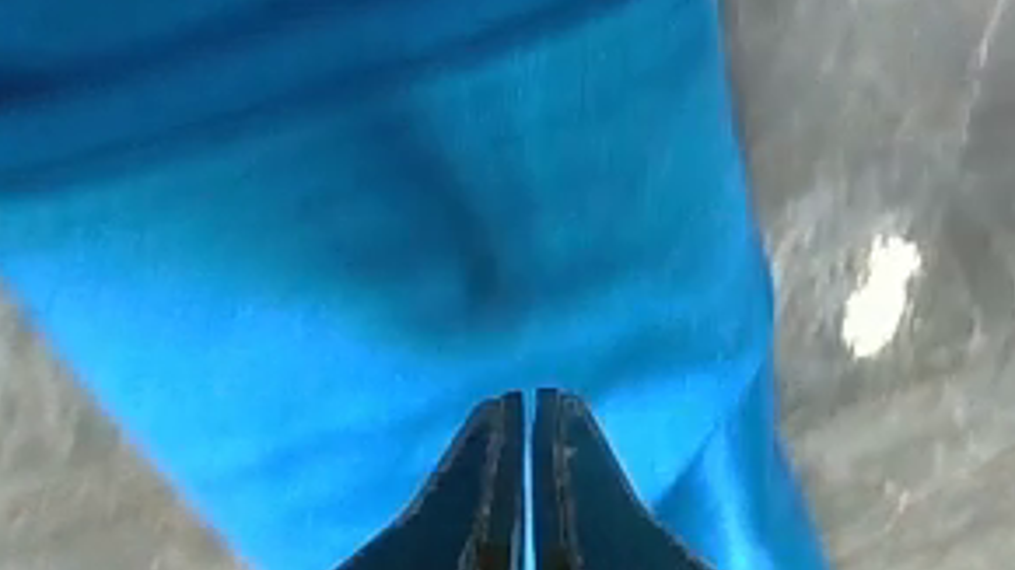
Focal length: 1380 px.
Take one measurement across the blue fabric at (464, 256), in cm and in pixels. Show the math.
Physical size ≈ 8.7 cm
Endpoints: (47, 338), (748, 202)
Size in the image = √((748 - 47)² + (338 - 202)²) = 714 px
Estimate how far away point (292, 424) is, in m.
0.169
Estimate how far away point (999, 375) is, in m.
0.272
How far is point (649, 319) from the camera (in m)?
0.175
